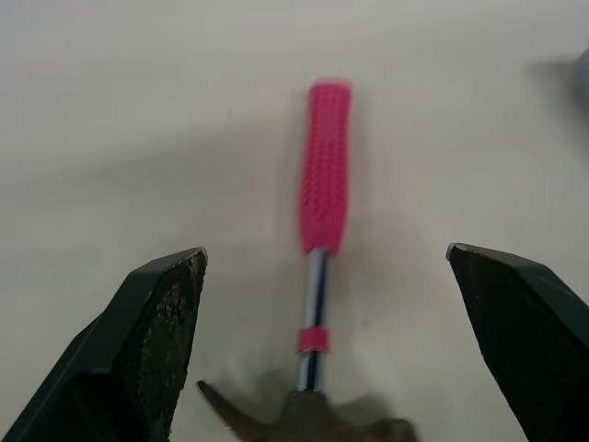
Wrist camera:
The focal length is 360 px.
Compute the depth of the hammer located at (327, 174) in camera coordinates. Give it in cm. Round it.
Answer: about 17 cm
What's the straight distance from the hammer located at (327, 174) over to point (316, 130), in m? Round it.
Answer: about 0.03 m
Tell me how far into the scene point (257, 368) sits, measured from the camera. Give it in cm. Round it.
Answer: about 13 cm
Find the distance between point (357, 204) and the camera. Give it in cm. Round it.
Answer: about 17 cm
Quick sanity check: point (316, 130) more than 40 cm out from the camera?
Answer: no
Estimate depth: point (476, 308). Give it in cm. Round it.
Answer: about 9 cm
